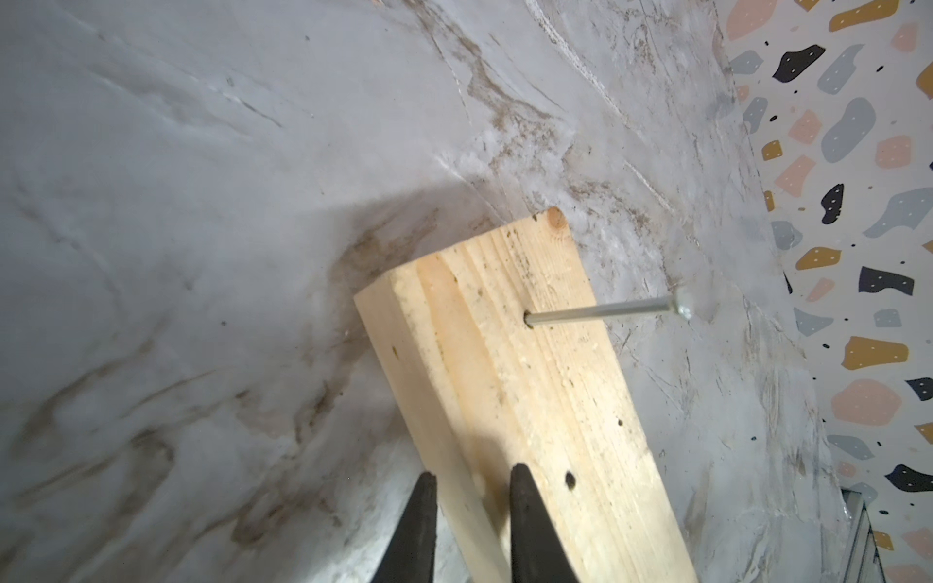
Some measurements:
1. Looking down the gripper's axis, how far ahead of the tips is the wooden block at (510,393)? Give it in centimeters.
~1.5 centimeters
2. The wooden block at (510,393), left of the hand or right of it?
Right
